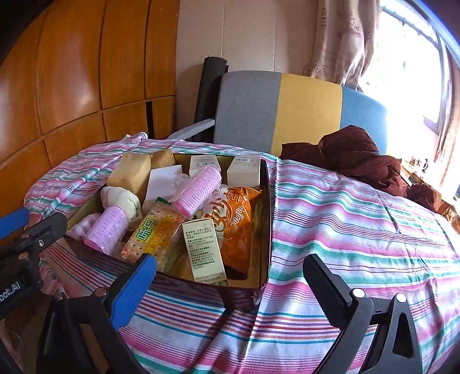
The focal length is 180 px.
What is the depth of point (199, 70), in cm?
111.5
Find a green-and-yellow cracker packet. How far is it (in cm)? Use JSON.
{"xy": [155, 236], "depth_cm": 18.0}
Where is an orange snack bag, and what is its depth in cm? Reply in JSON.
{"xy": [239, 227], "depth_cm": 20.1}
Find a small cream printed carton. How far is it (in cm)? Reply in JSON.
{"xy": [204, 250], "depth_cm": 15.9}
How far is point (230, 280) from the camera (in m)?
0.190
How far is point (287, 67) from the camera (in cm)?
92.6
